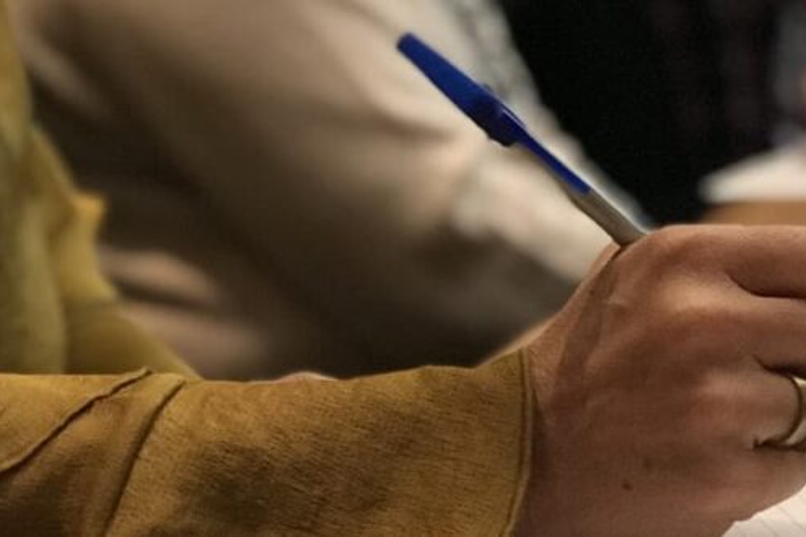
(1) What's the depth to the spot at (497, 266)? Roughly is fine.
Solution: 1.4 meters
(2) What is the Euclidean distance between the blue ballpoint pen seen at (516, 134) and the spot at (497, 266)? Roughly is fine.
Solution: 0.6 meters
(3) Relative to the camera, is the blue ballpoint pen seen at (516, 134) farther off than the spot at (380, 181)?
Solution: no
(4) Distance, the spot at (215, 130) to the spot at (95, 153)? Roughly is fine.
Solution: 0.1 meters
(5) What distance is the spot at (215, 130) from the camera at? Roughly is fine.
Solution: 1.4 meters
